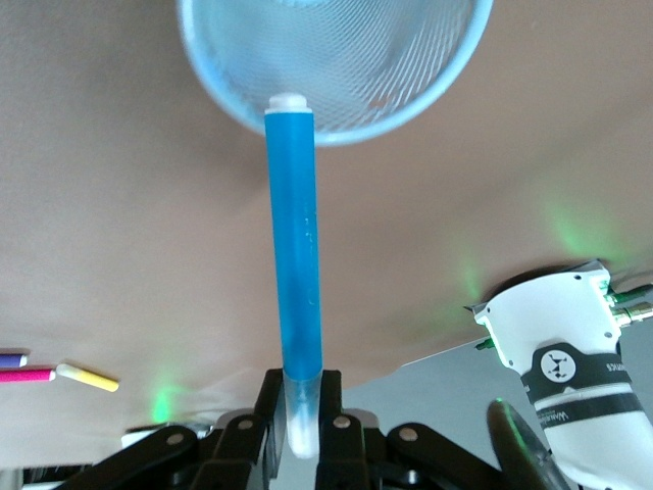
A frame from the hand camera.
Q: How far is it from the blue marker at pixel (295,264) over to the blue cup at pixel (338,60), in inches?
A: ~3.5 inches
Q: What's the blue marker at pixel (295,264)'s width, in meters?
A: ~0.014 meters
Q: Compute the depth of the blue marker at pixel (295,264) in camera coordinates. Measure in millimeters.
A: ~127 millimeters
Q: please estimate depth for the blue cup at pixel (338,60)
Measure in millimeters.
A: ~159 millimeters
